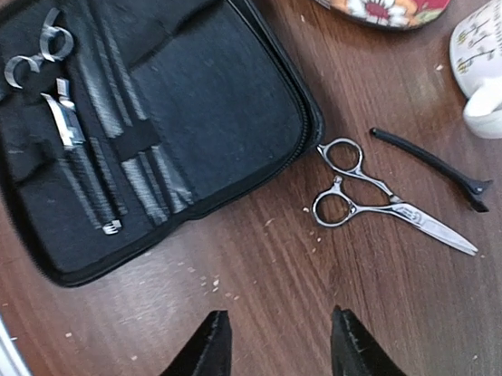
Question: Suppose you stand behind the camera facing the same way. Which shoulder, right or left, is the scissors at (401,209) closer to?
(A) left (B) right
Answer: (B) right

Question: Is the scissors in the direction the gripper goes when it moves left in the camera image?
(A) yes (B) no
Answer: (B) no

